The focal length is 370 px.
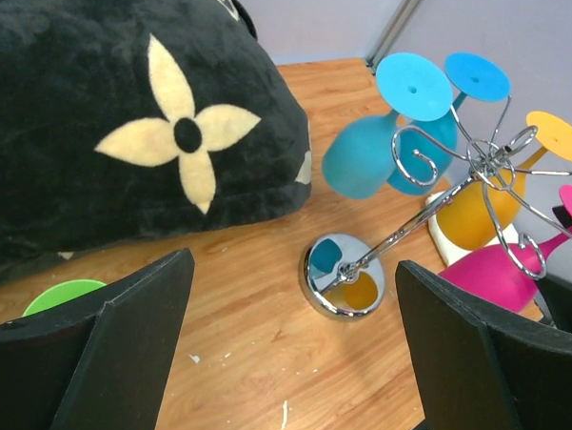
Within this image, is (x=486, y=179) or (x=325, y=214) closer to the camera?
(x=486, y=179)

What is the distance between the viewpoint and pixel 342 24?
81.2 cm

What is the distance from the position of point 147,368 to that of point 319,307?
0.47 m

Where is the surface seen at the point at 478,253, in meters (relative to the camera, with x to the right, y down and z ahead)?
(0.215, 0.043, 0.408)

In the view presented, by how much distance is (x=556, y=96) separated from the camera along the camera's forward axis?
2.124 ft

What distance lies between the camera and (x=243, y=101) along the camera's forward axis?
420 millimetres

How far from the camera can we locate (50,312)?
8.6 cm

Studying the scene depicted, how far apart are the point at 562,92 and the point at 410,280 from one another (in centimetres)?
71.6

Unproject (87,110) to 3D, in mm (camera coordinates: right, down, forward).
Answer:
(-180, -95, 339)

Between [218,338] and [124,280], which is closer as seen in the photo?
[124,280]

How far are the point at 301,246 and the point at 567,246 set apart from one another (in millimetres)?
523

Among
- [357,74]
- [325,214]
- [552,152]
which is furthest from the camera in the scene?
[357,74]

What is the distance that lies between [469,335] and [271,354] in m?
0.46

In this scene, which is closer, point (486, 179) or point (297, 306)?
point (486, 179)

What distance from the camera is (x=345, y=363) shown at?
1.771 feet

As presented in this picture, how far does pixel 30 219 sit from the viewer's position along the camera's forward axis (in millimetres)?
349

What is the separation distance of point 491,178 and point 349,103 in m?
0.53

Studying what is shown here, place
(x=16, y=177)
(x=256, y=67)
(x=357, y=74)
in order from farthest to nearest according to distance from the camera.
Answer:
(x=357, y=74), (x=256, y=67), (x=16, y=177)

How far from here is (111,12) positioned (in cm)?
37.0

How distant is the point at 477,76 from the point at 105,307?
42.1cm

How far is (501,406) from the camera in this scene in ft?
0.23

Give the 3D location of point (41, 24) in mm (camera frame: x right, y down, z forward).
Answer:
(-220, -171, 337)

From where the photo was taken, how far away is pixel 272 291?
1.831ft
